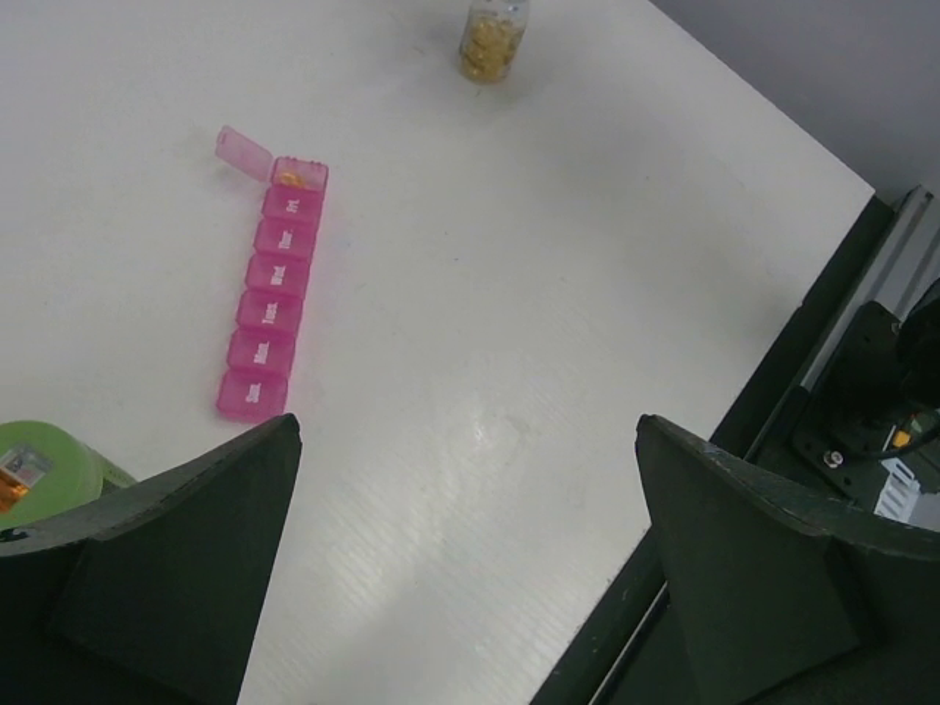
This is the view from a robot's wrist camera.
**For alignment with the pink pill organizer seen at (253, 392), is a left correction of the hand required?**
yes

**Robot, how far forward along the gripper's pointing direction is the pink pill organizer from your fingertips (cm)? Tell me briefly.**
Close to 12.4 centimetres.

